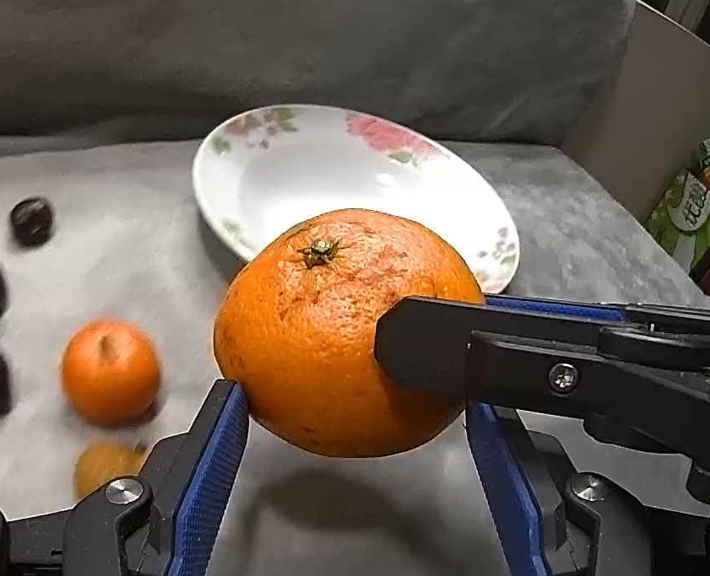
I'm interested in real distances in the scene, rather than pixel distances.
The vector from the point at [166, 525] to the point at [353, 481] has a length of 11.9 centimeters.
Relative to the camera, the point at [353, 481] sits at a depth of 18.4 centimeters.
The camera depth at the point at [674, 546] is 6.5 centimeters.
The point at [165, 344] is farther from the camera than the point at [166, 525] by 13.2 centimeters.
